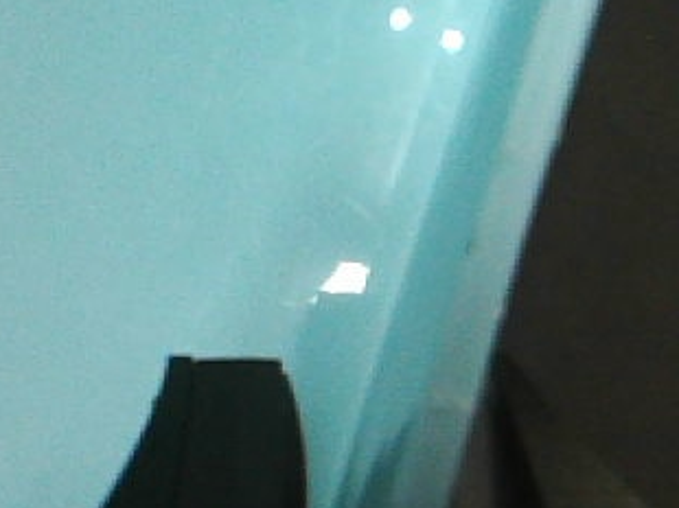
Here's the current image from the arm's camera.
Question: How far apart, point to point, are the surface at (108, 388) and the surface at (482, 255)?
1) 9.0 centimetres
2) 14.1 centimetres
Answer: 1) 9.0 centimetres

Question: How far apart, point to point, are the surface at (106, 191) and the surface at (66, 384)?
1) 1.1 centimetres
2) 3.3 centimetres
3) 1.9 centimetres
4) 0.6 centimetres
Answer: 2) 3.3 centimetres

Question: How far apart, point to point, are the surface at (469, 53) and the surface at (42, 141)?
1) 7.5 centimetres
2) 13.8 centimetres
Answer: 1) 7.5 centimetres

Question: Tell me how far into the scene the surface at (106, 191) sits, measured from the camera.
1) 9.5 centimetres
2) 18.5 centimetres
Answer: 2) 18.5 centimetres

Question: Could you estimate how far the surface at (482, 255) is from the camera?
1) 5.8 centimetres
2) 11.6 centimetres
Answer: 2) 11.6 centimetres

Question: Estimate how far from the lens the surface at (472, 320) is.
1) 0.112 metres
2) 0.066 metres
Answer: 1) 0.112 metres

